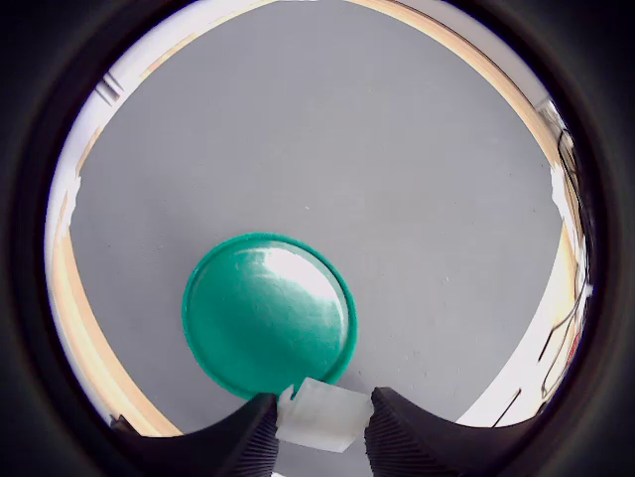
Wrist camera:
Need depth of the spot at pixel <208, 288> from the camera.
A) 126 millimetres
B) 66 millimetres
A)

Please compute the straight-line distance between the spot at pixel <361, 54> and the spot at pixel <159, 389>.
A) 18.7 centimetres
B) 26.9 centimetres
B)

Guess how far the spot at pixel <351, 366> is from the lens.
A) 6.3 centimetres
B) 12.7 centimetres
B)

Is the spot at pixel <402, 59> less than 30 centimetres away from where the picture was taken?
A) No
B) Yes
B)

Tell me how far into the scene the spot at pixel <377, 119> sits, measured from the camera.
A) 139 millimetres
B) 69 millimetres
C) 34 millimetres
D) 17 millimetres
A)

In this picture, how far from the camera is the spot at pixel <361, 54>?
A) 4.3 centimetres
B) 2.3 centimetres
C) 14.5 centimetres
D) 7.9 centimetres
C)

